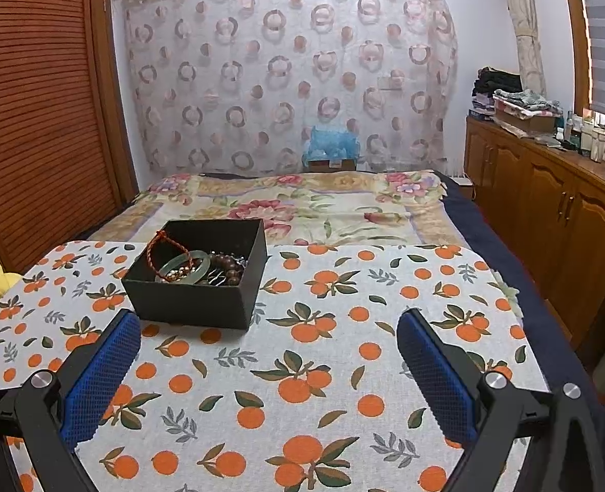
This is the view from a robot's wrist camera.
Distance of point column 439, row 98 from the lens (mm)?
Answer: 1814mm
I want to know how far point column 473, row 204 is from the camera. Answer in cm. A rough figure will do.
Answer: 117cm
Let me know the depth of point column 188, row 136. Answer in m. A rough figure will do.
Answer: 2.08m
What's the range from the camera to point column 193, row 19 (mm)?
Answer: 1637mm
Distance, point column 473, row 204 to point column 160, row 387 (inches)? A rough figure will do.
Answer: 51in
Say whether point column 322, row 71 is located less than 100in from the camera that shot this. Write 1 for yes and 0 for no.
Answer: 1
